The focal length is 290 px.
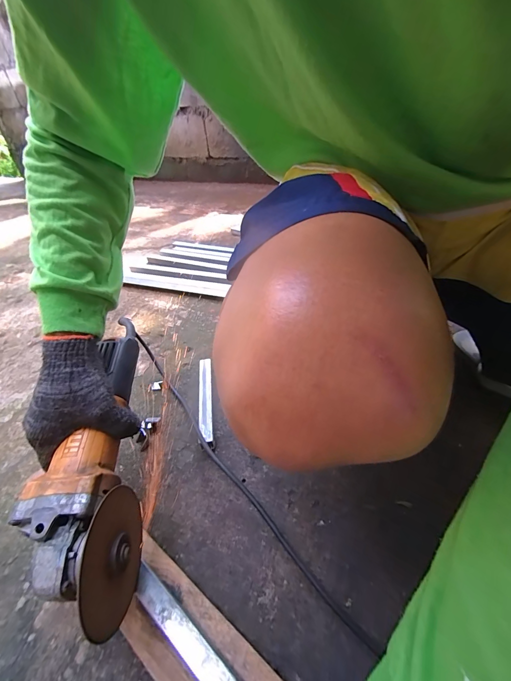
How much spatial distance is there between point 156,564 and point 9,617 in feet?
0.500

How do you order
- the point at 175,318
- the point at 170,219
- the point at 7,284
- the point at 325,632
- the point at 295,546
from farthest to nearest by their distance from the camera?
the point at 170,219
the point at 7,284
the point at 175,318
the point at 295,546
the point at 325,632

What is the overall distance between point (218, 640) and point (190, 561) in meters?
0.073

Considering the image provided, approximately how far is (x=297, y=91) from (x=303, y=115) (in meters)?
0.021

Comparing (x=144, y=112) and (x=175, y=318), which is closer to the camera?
(x=144, y=112)

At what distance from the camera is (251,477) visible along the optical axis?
14.68 inches

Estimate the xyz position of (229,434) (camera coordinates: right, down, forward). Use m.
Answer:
(-0.038, 0.136, 0.422)

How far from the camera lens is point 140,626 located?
26.3 centimetres

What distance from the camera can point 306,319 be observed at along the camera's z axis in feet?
0.348

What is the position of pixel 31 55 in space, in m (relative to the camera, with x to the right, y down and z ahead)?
(-0.170, -0.216, 0.222)

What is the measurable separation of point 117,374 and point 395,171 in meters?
0.342

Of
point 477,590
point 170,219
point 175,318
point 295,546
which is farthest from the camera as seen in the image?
point 170,219

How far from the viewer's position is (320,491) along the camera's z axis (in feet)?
1.154

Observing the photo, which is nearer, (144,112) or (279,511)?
(144,112)

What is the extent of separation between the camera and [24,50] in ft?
0.720

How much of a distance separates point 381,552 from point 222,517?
0.573 feet

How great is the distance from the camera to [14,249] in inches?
44.52

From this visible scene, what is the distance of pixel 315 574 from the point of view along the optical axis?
0.291 m

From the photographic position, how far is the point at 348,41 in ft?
0.504

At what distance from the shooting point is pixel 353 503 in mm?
342

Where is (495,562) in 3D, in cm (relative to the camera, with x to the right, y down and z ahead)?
(9.3, 8.6, 11.3)

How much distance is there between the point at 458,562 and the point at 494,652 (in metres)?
0.027

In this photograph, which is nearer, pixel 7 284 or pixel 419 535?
pixel 419 535
